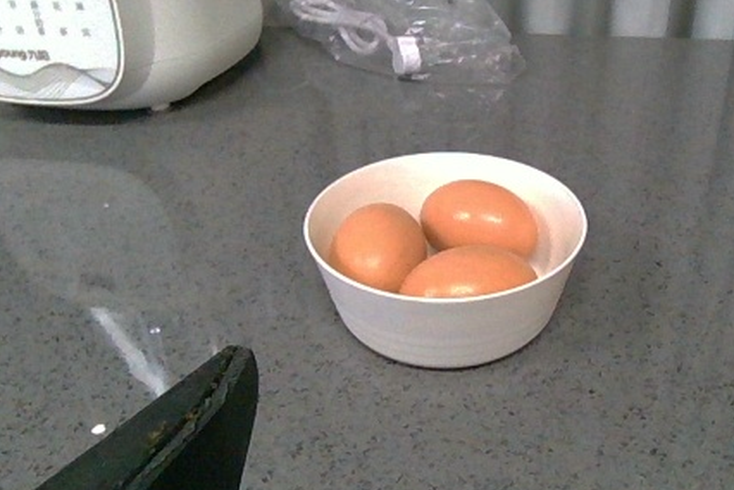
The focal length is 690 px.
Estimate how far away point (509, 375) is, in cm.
27.6
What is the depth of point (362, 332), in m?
0.277
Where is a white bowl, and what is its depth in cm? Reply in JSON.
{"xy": [441, 321], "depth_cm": 25.0}
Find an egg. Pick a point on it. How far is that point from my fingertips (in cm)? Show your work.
Where the fingertips would meet: at (522, 370), depth ≈ 10.0 cm
Egg: at (478, 216), depth ≈ 30.8 cm
Ahead = object depth - fingertip depth = 30.8 - 10.0 = 20.8 cm
Right of the fingertips ≈ -0.3 cm
Down from the fingertips ≈ -2.2 cm
Distance = √(ahead² + right² + down²) = √(20.8² + (-0.3)² + (-2.2)²) = 20.9 cm
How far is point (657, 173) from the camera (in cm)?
43.3
